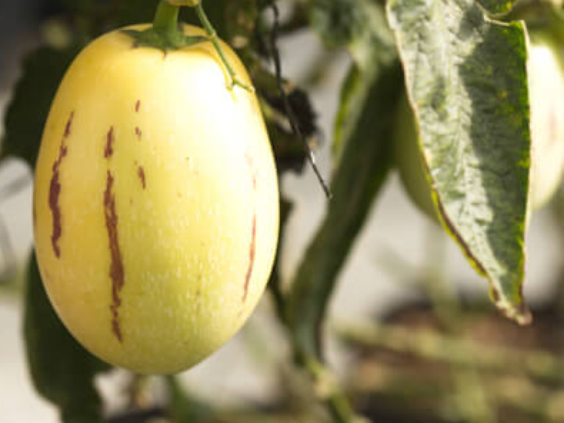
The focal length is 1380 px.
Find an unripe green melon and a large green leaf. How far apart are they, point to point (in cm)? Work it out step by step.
Unripe green melon: at (153, 202), depth ≈ 41.0 cm
Large green leaf: at (353, 136), depth ≈ 51.8 cm
Offset in the image plane ≈ 7.9 cm
Depth offset = 51.8 - 41.0 = 10.8 cm
Distance = √(offset in the image plane² + depth offset²) = √(7.9² + 10.8²) = 13.4 cm
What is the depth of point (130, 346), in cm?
42.3
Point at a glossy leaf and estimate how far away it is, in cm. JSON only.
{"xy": [60, 363], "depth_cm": 56.0}
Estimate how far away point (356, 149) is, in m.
0.520
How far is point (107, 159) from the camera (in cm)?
41.3
